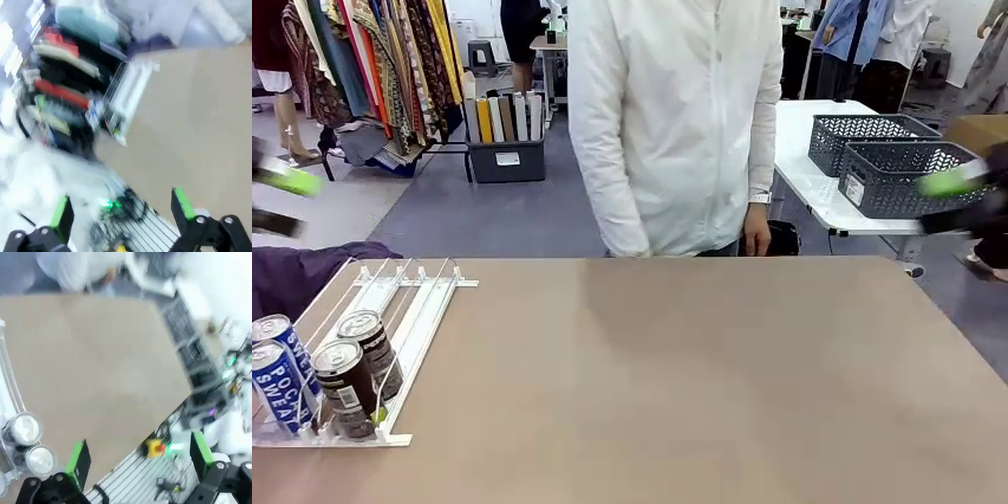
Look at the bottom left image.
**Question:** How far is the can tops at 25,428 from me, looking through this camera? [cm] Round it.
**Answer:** Depth: 27 cm.

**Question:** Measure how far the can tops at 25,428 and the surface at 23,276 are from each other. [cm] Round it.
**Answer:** roughly 188 cm

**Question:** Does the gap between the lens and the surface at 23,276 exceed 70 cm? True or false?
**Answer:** True.

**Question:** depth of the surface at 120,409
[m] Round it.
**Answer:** 0.64 m.

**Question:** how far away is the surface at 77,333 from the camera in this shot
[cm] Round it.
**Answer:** 61 cm, roughly.

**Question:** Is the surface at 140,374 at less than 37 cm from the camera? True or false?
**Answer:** False.

